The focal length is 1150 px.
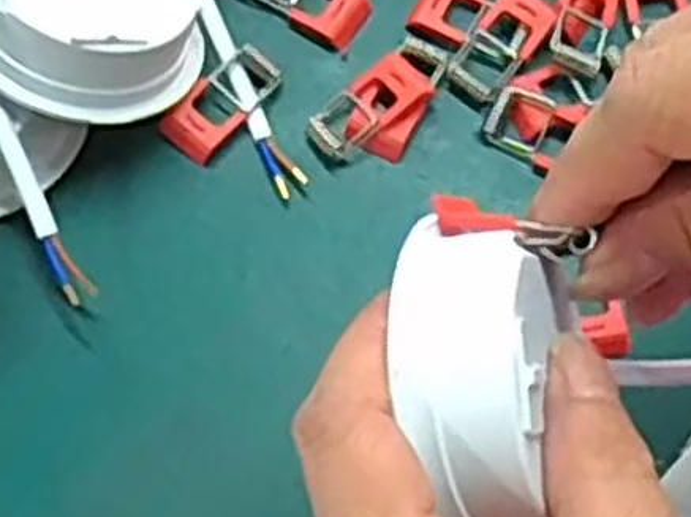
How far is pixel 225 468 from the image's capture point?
304mm

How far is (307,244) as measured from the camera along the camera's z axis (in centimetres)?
32.6

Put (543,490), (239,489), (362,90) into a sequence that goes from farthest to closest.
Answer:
(362,90) → (239,489) → (543,490)

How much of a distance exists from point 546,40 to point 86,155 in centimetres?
13.7

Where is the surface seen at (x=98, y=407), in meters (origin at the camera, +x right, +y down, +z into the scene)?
(-0.067, 0.040, 0.311)

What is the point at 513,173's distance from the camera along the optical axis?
331mm

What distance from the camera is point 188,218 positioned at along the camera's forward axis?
1.078 ft

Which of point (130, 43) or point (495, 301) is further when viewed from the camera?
point (130, 43)

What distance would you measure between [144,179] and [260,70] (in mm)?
47

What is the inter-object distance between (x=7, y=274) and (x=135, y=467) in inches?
2.64

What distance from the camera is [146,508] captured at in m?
0.302

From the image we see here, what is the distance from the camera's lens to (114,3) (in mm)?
312

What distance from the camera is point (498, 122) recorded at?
1.090 feet

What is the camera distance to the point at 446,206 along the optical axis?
0.797ft

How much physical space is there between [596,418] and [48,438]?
158 millimetres

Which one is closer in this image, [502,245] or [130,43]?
[502,245]

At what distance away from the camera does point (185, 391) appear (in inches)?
12.24

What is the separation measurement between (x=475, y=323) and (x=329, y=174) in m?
0.126

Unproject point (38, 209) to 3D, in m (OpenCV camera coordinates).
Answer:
(-0.083, -0.013, 0.311)

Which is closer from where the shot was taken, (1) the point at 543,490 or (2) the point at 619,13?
(1) the point at 543,490

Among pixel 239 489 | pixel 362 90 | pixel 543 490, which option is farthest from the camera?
pixel 362 90

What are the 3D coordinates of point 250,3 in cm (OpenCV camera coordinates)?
(-2.9, -7.7, 35.2)

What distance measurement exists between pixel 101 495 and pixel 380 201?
0.369 feet
